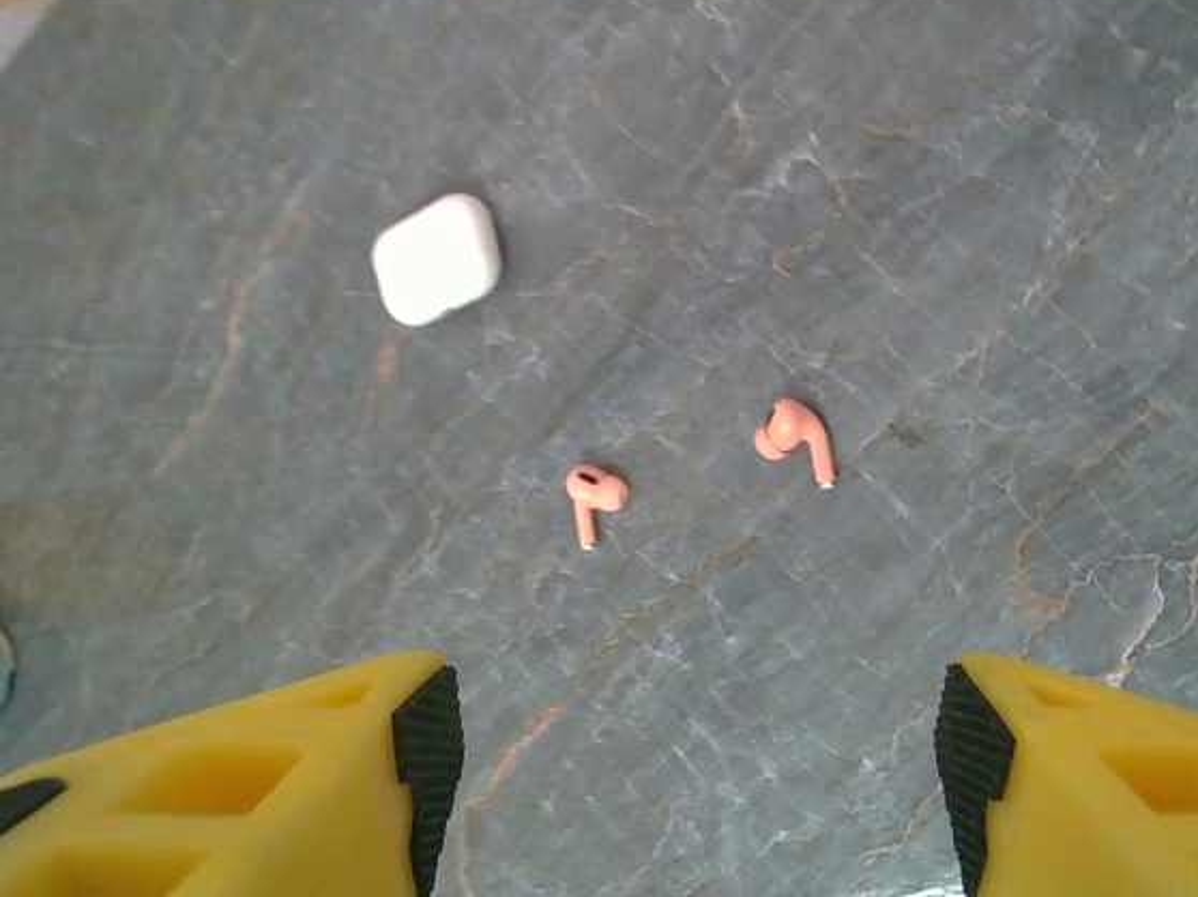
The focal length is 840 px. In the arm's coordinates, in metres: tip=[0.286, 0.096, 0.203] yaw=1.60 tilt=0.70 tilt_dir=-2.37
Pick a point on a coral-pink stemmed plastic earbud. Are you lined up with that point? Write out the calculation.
Coral-pink stemmed plastic earbud: pixel (789, 425)
Spot straight below the gripper: (1000, 514)
Error right in the image ≈ -0.063 m
Error up in the image ≈ 0.027 m
Image right, in the arm's axes = (cos(yaw), sin(yaw)) = (cos(1.60), sin(1.60)) = (-0.029, 1.000)
Image up, in the arm's axes = (-sin(yaw), cos(yaw)) = (-1.000, -0.029)
Move = error right × image right + error up × image up = -0.063 × (-0.029, 1.000) + 0.027 × (-1.000, -0.029) = (-0.025, -0.064) m
New position = tip + move = (0.286, 0.096) + (-0.025, -0.064) = (0.261, 0.032) m
Length of the move = √((-0.025)² + (-0.064)²) = 0.069 m
Lined up (within 0.02 m)? 0.069 ≥ 0.02, so no
